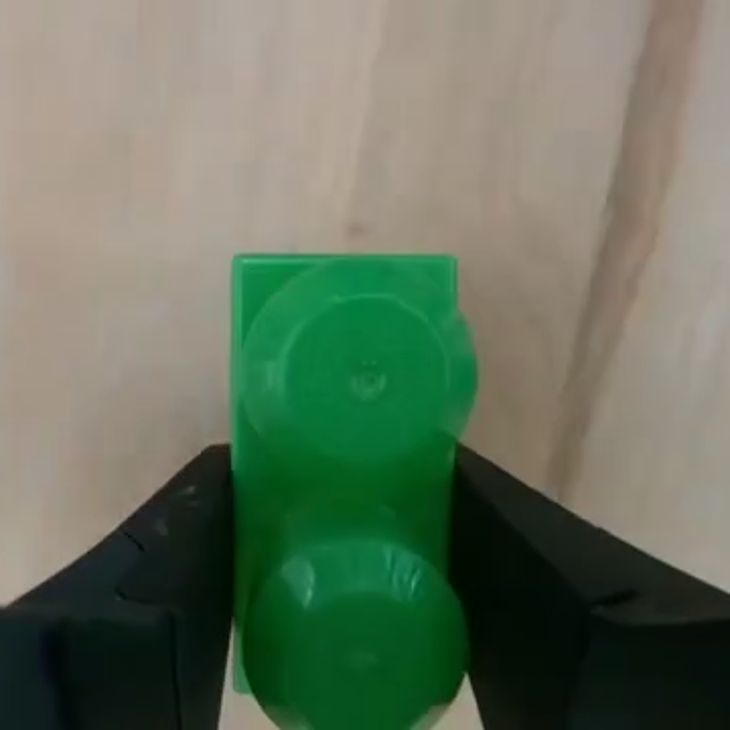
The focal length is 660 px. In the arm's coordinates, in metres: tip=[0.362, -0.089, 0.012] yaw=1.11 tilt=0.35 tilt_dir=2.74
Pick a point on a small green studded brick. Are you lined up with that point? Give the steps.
Small green studded brick: pixel (351, 516)
Where the gripper would land: (331, 487)
Error right in the picture: about 0.001 m
Error up in the picture: about 0.000 m
Picture right, in the arm's axes = (cos(yaw), sin(yaw)) = (cos(1.11), sin(1.11)) = (0.445, 0.896)
Picture up, in the arm's axes = (-sin(yaw), cos(yaw)) = (-0.896, 0.445)
Move = error right * picture right + error up * picture up = 0.001 * (0.445, 0.896) + 0.000 * (-0.896, 0.445) = (0.000, 0.001) m
New position = tip + move = (0.362, -0.089) + (0.000, 0.001) = (0.362, -0.088) m
Distance to move = sqrt(0.000^2 + 0.001^2) = 0.001 m
Lined up (within 0.02 m)? 0.001 < 0.02, so yes
